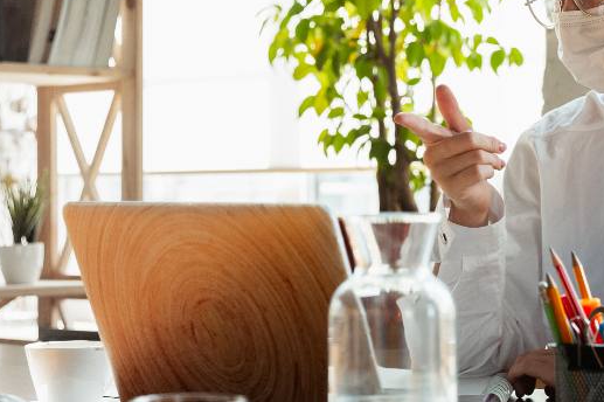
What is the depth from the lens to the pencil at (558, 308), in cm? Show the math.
Edge pixels: (549, 279), (567, 344)
Physical size parallel to the image plane: about 4.1 cm
Size in pixels = sqrt((567 - 549)^2 + (344 - 279)^2) = 67 px
Focal length: about 1480 px
Depth = focal length * physical size / size in pixels = 1480 * 4.1 / 67 = 90.6 cm
